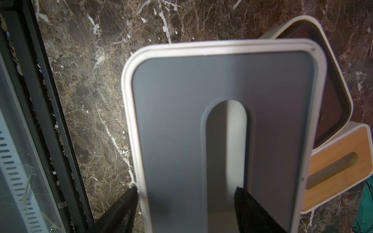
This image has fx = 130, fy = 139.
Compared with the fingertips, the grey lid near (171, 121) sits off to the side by 0.3 inches left.
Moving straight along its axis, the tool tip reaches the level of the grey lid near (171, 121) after 0.3 inches.
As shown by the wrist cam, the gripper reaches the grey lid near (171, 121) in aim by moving up.
